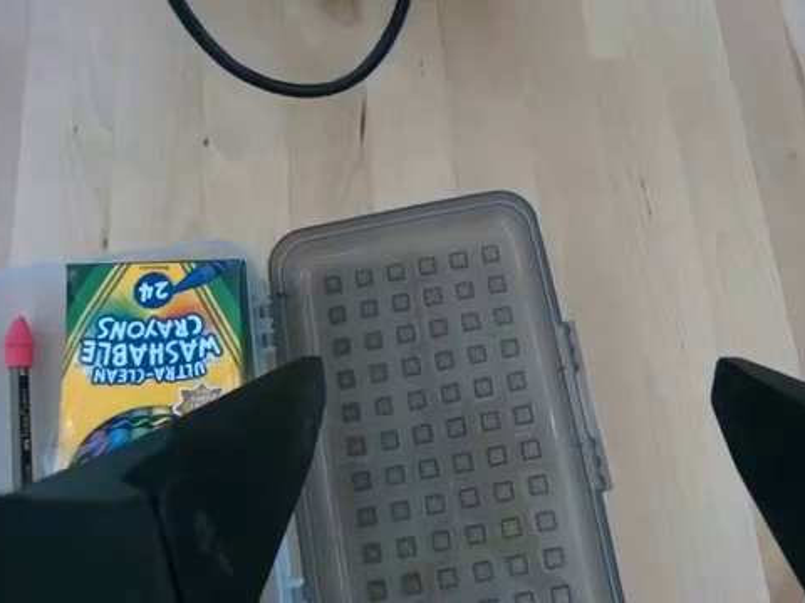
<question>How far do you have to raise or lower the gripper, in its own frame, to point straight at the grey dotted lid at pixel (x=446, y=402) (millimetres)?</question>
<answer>down 88mm</answer>
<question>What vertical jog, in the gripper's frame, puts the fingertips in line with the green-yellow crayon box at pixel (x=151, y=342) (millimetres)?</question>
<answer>down 40mm</answer>
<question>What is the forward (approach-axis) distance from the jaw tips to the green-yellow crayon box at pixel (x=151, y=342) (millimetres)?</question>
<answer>roughly 110mm</answer>
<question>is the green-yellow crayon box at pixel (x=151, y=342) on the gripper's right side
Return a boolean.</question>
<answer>false</answer>
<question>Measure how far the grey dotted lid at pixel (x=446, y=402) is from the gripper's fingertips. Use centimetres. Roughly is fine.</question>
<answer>roughly 17cm</answer>
